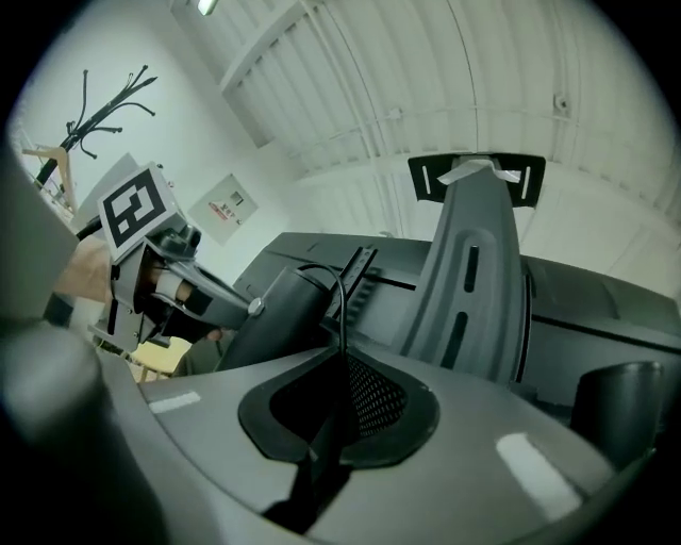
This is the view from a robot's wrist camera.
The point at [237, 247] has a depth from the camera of 1.55 m.
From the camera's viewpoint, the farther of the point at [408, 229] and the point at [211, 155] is the point at [408, 229].
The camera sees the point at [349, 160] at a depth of 1.47 m.
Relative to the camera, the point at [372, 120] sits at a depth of 1.02 m.
